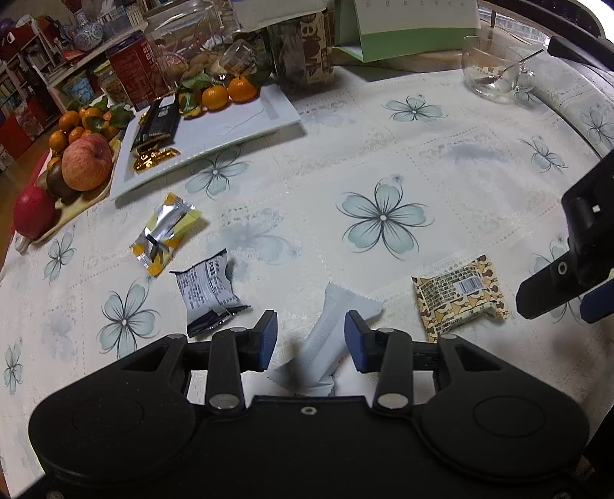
Guess how far the surface at <141, 49> is from the lens.
a. 21.0 cm
b. 32.5 cm
-> b
In terms of distance to the camera, which is greater: the surface at <525, 219> or the surface at <526, 143>?
a. the surface at <525, 219>
b. the surface at <526, 143>
-> b
I need to know which of the surface at <539, 186> and the surface at <202, 96> is farther from the camera.
a. the surface at <539, 186>
b. the surface at <202, 96>
-> b
Find the distance between the surface at <347, 91> and the camera.
a. 35.0 cm
b. 92.4 cm
c. 150.1 cm
d. 56.9 cm
-> a
What is the distance between the camera and the surface at <343, 270>?
a. 21.7 cm
b. 46.9 cm
-> a
